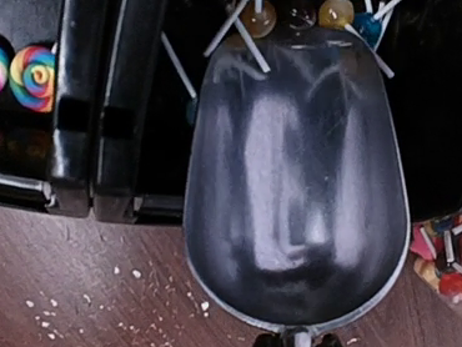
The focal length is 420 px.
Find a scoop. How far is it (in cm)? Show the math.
Pixel: (297, 221)
Endpoints: (185, 234), (407, 211)
Span in the image = √((407 − 185)² + (234 − 211)²) = 223 px
Physical span ≈ 5.7 cm
Depth = focal length × physical span / span in the image = 420 × 5.7 / 223 = 10.7 cm
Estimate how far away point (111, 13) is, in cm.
7.6
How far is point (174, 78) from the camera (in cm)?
15.9
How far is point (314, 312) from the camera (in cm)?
8.9
